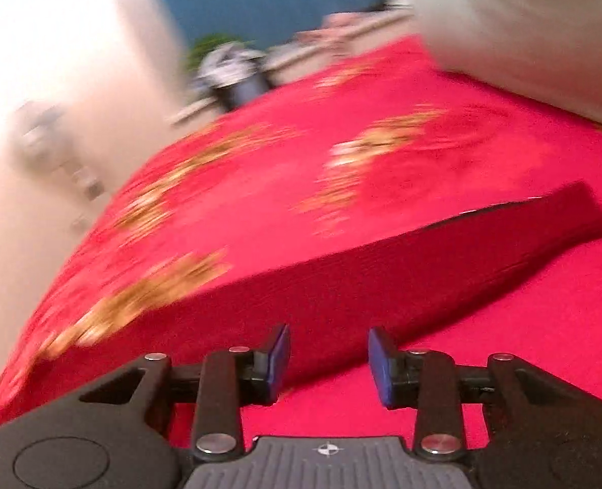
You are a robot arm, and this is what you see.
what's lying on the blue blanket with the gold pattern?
the blanket's red, not blue; dark red fabric is on it
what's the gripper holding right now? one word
nothing
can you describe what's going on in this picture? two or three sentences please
a black two-fingered gripper is open above a bright red blanket with gold patterns, and a dark red piece of fabric is stretched out across it. a pale cushion-like thing sits at the top right, and some blurry items are on a ledge in the background. the view is tilted and a bit blurry.
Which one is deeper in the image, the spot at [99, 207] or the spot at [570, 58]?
The spot at [99, 207].
